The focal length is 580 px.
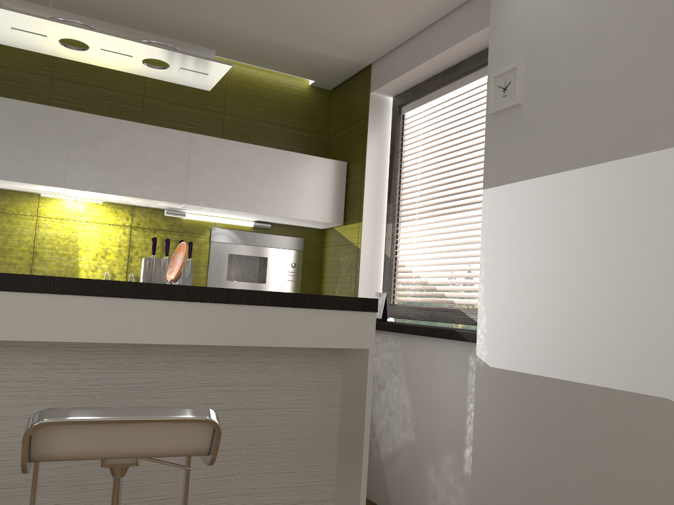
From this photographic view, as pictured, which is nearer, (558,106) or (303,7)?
(558,106)

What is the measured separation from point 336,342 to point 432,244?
137 cm

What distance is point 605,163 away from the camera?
2.01 meters

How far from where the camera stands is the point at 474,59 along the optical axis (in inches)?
123

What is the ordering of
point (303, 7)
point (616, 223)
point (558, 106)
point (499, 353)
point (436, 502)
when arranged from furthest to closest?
point (303, 7), point (436, 502), point (499, 353), point (558, 106), point (616, 223)

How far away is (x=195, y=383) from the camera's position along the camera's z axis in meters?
2.14

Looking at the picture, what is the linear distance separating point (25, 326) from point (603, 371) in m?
1.83

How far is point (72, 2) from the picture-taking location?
3.22m

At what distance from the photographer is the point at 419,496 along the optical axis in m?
2.93

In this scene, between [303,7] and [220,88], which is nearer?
[303,7]

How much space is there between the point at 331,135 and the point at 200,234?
3.96ft

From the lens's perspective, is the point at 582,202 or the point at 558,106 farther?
the point at 558,106

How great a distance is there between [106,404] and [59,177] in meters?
1.62

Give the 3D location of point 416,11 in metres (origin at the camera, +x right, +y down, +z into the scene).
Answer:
(0.42, -1.27, 3.08)

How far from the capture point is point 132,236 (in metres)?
3.60

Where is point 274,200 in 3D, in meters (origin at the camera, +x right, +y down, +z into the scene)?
(-0.40, -0.33, 3.69)

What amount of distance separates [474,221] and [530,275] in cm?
82

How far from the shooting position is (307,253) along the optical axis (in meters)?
4.15

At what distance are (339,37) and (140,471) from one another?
2.57 m

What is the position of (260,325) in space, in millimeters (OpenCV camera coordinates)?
(-267, 256, 2051)

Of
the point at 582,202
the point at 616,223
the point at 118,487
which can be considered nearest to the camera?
the point at 118,487

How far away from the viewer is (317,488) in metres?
2.34

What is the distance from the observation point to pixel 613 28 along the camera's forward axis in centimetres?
204
